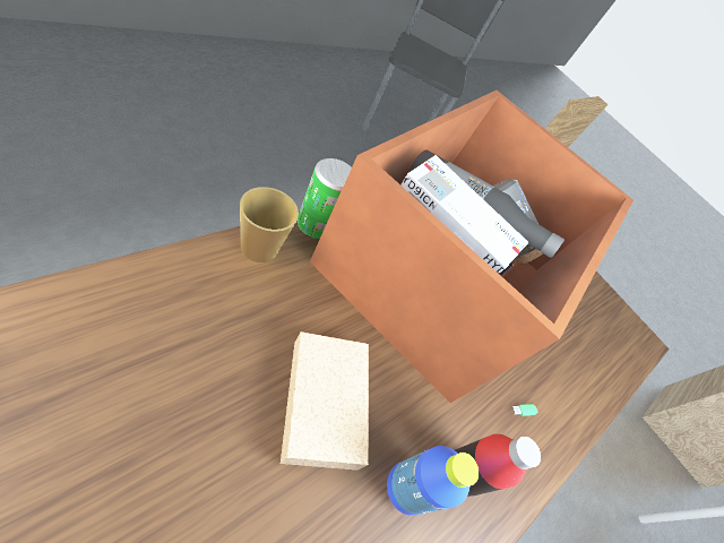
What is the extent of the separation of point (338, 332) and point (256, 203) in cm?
22.1

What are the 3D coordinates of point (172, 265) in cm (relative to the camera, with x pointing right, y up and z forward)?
(-25.9, 0.9, 55.4)

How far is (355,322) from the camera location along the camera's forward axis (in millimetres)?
608

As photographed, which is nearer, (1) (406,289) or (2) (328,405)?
(2) (328,405)

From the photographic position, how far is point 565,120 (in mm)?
2423

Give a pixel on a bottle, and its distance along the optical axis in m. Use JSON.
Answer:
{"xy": [431, 481], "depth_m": 0.416}

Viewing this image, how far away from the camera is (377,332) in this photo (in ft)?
2.009

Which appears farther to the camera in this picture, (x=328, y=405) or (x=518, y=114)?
(x=518, y=114)

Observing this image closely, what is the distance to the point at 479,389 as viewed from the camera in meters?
0.620

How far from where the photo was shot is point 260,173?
1957 millimetres

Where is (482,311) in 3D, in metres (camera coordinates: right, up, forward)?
(0.140, -0.047, 0.469)

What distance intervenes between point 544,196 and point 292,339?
1.738 ft

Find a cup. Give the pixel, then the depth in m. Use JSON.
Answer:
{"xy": [267, 215], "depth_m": 0.607}

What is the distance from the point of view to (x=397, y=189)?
0.465 metres

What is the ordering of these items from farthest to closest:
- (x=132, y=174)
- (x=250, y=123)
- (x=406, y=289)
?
1. (x=250, y=123)
2. (x=132, y=174)
3. (x=406, y=289)

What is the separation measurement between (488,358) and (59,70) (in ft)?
7.571

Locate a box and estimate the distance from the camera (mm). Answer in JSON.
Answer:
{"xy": [327, 404], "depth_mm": 485}

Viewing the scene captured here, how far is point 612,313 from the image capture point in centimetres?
84.7

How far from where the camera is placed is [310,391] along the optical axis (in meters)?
0.486

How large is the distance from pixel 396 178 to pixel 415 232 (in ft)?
0.559
